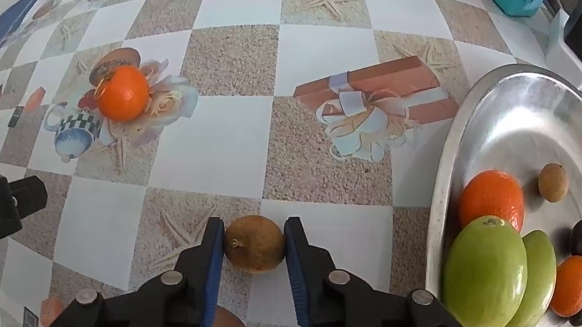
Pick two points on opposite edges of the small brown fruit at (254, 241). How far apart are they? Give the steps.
Actual span ~ 2.5 cm
Edges: (254, 214), (254, 273)
Span in the image = 273 - 214 = 59 px
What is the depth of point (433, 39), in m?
0.16
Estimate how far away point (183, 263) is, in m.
0.09
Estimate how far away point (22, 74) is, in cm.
23.6
